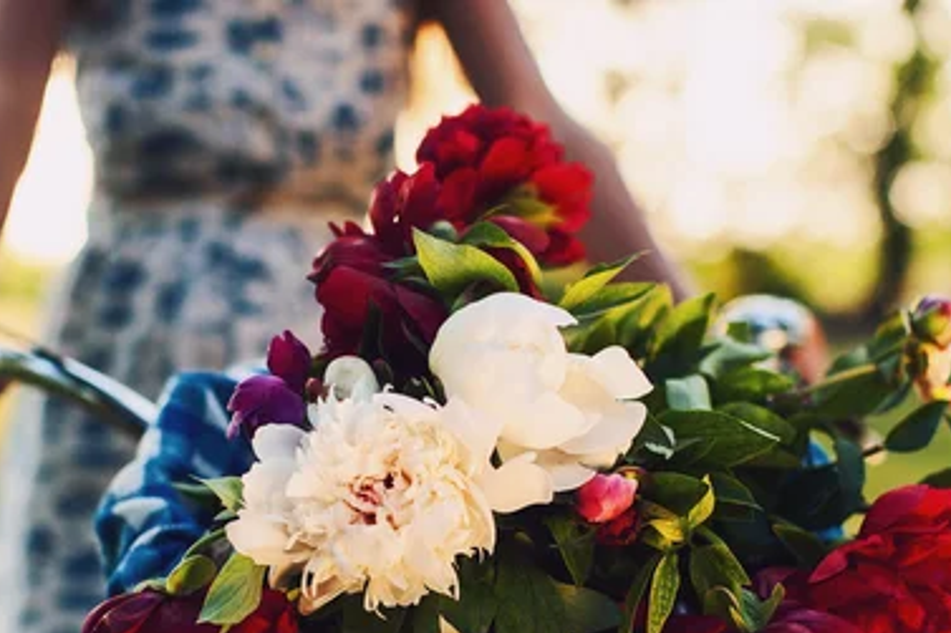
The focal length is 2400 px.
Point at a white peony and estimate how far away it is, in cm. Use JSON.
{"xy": [372, 500], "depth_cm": 96.2}
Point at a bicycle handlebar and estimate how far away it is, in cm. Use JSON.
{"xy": [31, 366], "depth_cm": 127.0}
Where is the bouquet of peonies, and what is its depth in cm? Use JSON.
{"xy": [586, 493], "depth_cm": 99.1}
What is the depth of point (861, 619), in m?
1.007
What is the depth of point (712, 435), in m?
1.045
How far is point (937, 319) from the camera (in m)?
1.155
